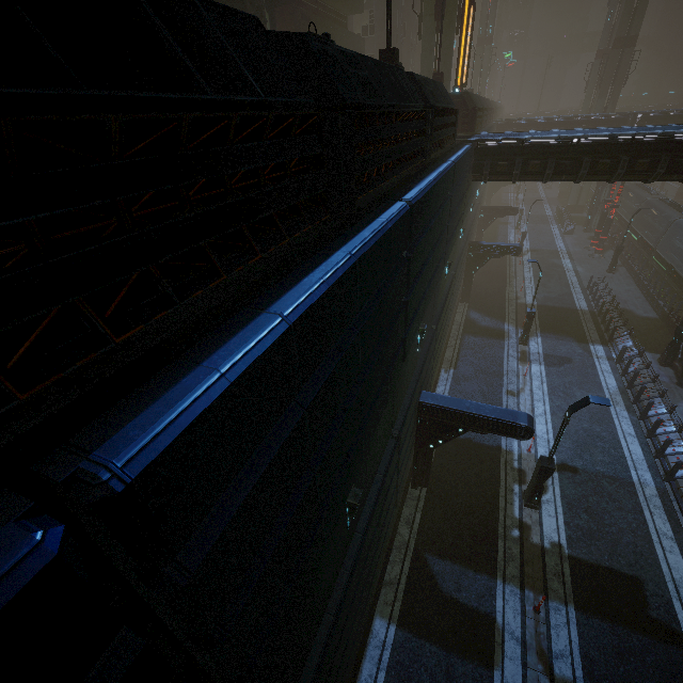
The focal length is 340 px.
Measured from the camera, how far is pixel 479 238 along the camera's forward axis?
36406mm

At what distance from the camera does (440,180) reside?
844cm

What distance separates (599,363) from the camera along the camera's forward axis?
20.6 metres

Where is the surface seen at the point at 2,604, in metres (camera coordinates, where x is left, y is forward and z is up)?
(1.17, 1.18, -0.91)

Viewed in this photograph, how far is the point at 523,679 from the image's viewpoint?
9430mm

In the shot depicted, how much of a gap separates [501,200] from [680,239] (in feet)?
115

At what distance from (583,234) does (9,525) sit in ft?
170

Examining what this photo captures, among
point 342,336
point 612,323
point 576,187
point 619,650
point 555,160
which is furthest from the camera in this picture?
point 576,187

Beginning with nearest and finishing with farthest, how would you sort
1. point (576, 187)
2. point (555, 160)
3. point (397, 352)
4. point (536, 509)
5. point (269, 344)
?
point (269, 344) < point (397, 352) < point (536, 509) < point (555, 160) < point (576, 187)

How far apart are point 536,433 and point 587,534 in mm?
4774

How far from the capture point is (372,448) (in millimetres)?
7324

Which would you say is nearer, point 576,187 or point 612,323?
point 612,323

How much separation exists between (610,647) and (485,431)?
265 inches

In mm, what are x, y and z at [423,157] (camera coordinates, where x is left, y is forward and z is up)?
(-2099, 8781, 4734)

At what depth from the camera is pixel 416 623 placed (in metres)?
10.6

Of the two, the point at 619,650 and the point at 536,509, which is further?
the point at 536,509

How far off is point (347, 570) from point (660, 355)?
79.7 ft

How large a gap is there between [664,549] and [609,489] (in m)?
2.34

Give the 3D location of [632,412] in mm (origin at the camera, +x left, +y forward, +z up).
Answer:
(-14650, 17203, -3575)

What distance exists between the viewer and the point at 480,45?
5097 centimetres

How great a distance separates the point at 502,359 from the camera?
21469 mm

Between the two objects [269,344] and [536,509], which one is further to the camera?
[536,509]

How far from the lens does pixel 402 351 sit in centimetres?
753
